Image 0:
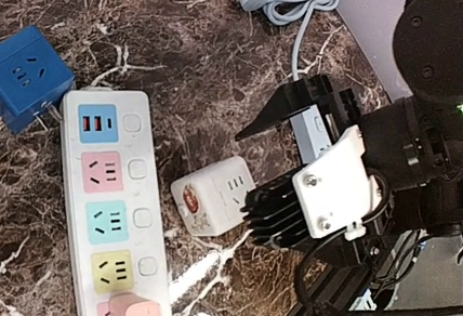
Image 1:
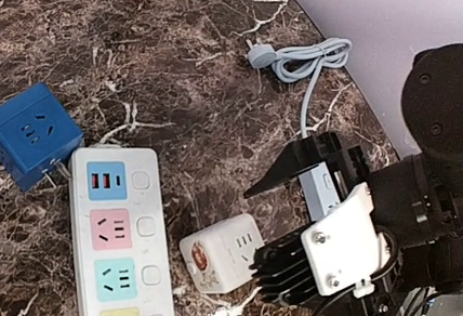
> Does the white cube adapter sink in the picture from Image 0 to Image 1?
yes
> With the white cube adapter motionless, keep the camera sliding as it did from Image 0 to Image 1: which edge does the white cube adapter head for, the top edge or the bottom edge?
the bottom edge
